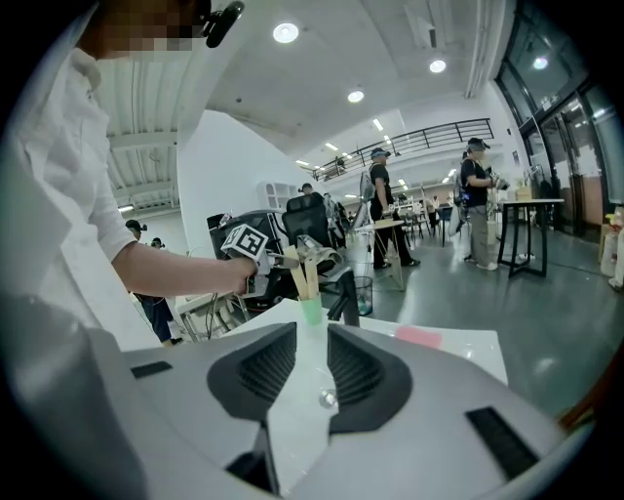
> What is the depth value of the cup at (310, 312)?
[A] 0.24 meters
[B] 0.42 meters
[B]
> What is the depth value of the spot at (299, 297)?
[A] 0.86 meters
[B] 0.11 meters
[C] 0.44 meters
[D] 0.22 meters
[C]
> What is the depth value of the spot at (294, 155)?
[A] 12.25 meters
[B] 24.25 meters
[C] 6.18 meters
[D] 3.12 meters
[C]
> What is the depth value of the spot at (320, 151)?
[A] 8.82 meters
[B] 5.92 meters
[B]
> What is the depth value of the spot at (342, 168)?
[A] 5.64 meters
[B] 10.74 meters
[C] 2.96 meters
[A]
> What is the depth value of the spot at (433, 166)?
[A] 3.85 meters
[B] 8.01 meters
[A]
> Who's closer to the camera, the spot at (316, 230) or the spot at (352, 280)?
[A] the spot at (352, 280)
[B] the spot at (316, 230)
[A]
> The cup at (310, 312) is how far from the spot at (320, 151)?
[A] 11.91 meters
[B] 7.23 meters
[C] 4.39 meters
[B]
